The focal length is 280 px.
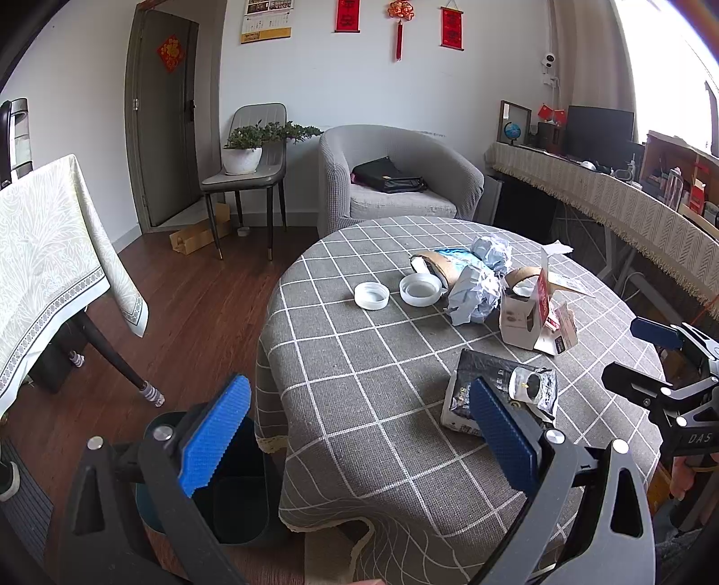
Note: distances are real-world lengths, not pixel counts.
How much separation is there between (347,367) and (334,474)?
75mm

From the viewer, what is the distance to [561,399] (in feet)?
0.524

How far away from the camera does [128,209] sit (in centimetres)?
152.9

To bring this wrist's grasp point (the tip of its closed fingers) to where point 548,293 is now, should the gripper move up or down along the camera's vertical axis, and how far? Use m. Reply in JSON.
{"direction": "up", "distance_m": 0.039}

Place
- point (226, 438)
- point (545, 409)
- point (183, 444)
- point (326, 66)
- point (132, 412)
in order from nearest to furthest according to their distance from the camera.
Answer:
point (183, 444)
point (226, 438)
point (545, 409)
point (132, 412)
point (326, 66)

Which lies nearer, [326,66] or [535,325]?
[535,325]

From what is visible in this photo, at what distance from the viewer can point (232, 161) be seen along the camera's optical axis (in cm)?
118.0

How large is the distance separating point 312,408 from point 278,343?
2.54 inches

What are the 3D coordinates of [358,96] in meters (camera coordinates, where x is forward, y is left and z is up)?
(1.288, -0.009, 1.164)

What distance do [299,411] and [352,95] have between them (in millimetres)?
1676

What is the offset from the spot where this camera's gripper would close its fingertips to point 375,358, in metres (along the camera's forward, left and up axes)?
(0.065, -0.013, -0.009)

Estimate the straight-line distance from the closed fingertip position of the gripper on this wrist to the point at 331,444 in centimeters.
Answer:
5.0

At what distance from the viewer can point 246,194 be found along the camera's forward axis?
5.282 feet

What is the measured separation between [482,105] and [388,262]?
1.671 m

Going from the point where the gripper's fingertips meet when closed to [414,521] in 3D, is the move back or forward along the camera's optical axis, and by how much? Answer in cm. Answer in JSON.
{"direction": "back", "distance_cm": 2.4}

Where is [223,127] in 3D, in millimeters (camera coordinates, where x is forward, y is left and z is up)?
(1346, 840, 1073)

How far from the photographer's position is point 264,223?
174.5cm

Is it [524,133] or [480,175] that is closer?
[480,175]

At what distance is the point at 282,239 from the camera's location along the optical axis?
158.3cm

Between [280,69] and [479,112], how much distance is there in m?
1.237

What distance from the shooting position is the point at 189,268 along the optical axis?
1.297 metres

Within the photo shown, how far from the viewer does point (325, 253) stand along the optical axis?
0.322 m

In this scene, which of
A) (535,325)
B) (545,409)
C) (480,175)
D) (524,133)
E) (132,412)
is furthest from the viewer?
(524,133)

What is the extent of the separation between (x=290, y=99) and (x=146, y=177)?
1378 millimetres

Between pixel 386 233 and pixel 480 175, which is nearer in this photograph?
pixel 386 233

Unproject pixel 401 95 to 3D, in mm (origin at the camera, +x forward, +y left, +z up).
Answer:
(1279, -261, 1183)

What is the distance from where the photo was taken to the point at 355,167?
1.375m
